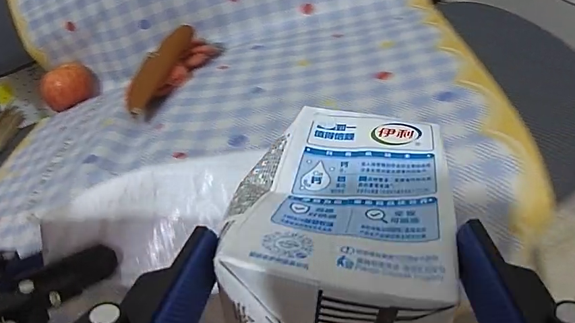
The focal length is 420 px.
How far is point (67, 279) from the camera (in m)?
0.14
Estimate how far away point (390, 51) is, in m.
0.42
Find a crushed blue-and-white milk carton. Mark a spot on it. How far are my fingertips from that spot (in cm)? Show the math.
Where the fingertips would meet: pixel (338, 244), depth: about 12.9 cm
Crushed blue-and-white milk carton: pixel (342, 241), depth: about 11.0 cm
Forward = object depth - fingertip depth = 11.0 - 12.9 = -1.9 cm
Right of the fingertips: about 0.1 cm
Down from the fingertips: about -0.6 cm
Distance = sqrt(forward^2 + right^2 + down^2) = sqrt((-1.9)^2 + 0.1^2 + (-0.6)^2) = 2.0 cm
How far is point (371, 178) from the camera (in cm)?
14.1
